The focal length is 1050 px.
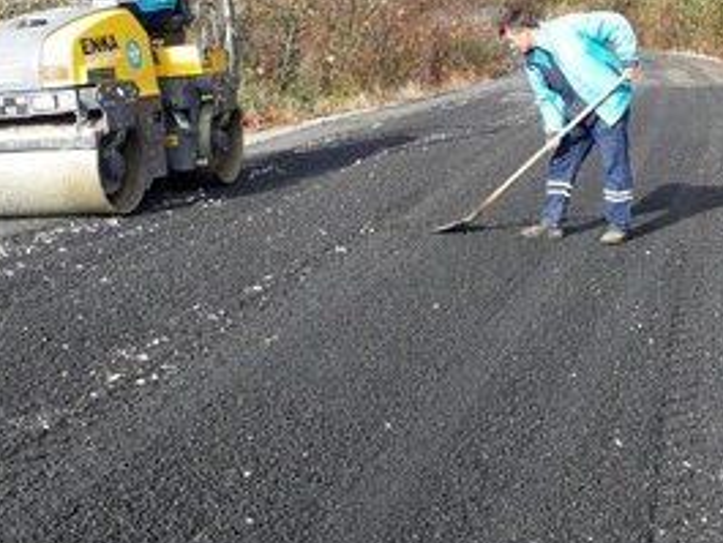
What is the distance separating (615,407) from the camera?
3508 millimetres

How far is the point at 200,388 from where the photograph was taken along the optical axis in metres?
3.74

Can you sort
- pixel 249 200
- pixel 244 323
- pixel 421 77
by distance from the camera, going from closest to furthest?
pixel 244 323 < pixel 249 200 < pixel 421 77

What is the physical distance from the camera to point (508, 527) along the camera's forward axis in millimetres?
2765

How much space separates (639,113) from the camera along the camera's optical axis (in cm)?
1226

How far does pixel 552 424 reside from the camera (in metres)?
3.39

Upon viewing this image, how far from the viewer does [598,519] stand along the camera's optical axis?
280 cm

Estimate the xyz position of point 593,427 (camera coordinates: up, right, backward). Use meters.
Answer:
(-0.50, 0.75, -3.36)

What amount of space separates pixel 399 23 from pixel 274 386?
19.2 metres

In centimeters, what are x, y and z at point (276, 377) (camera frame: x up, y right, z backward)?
(-38, -30, -383)

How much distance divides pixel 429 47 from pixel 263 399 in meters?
20.6

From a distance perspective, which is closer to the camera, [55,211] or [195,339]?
[195,339]

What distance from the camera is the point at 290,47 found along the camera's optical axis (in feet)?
65.5

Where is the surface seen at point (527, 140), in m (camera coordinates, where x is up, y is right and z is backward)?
(1.24, 1.58, -9.78)

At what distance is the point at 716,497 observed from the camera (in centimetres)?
289

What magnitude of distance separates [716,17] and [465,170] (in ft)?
82.1

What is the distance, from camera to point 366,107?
17.1m

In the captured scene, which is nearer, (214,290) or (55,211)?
(214,290)

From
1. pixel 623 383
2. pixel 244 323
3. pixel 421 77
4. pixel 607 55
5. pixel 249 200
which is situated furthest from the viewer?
pixel 421 77

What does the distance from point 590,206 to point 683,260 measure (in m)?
1.50

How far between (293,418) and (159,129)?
155 inches

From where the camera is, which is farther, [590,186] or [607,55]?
[590,186]

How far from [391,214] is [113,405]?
10.5 feet
